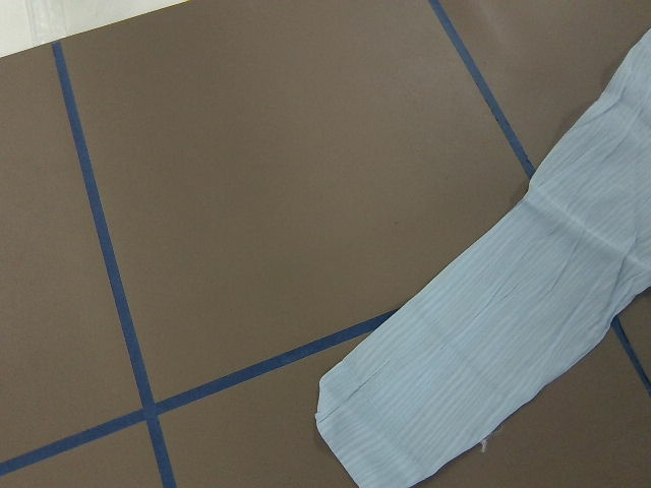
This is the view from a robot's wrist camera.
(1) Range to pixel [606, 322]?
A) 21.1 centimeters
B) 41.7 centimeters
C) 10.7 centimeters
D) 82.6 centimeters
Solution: B
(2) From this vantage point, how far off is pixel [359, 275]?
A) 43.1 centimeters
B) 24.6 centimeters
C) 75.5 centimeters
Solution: A
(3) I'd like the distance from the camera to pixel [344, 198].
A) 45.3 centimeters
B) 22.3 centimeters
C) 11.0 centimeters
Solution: A
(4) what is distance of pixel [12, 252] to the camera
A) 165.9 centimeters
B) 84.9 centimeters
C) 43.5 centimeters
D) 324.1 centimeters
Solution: C
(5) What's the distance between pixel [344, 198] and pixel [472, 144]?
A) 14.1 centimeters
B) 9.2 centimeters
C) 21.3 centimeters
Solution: A
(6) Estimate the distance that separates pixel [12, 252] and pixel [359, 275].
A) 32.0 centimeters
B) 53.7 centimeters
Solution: A
